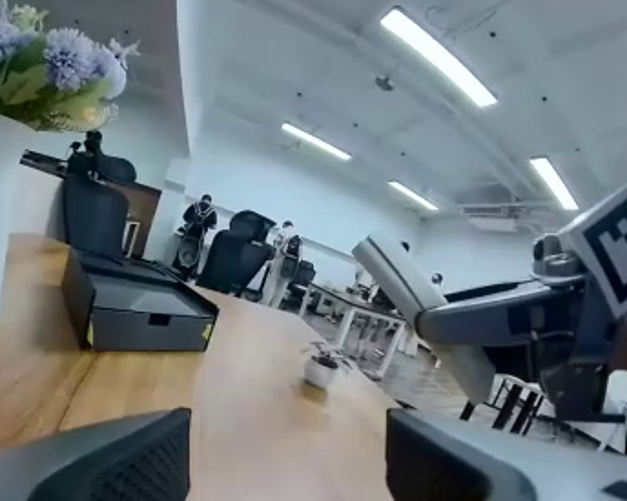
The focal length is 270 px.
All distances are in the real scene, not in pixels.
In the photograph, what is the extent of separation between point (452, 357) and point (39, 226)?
1.143m

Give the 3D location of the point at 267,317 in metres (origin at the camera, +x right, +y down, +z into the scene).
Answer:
(-0.142, 0.208, 0.819)

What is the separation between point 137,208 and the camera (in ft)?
13.813

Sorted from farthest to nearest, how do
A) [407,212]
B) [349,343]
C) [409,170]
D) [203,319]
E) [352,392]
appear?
[407,212]
[409,170]
[349,343]
[352,392]
[203,319]

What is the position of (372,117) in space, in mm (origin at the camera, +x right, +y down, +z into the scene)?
(924, -2053, 4075)

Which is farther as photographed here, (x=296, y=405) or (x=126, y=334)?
(x=296, y=405)

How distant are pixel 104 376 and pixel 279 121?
512.8 cm

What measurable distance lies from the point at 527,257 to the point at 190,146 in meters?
5.922

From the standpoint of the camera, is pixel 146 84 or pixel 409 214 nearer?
pixel 146 84

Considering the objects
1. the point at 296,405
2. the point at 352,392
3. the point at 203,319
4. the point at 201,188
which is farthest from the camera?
the point at 201,188

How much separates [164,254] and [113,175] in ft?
12.305

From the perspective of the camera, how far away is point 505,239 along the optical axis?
475.4 centimetres

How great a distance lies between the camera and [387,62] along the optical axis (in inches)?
114.41

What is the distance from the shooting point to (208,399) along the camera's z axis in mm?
283

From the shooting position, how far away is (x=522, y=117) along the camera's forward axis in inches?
117.16

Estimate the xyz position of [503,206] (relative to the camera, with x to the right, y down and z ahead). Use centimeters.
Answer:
(342.2, -84.1, 451.2)

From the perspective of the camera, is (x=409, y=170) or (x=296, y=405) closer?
(x=296, y=405)

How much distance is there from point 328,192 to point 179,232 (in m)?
2.925

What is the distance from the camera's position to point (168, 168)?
14.251 ft

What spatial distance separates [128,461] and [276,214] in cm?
517.0

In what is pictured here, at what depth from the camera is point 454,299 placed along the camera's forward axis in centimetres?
24.5

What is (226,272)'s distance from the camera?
1.495 m

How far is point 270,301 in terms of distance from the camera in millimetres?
4199
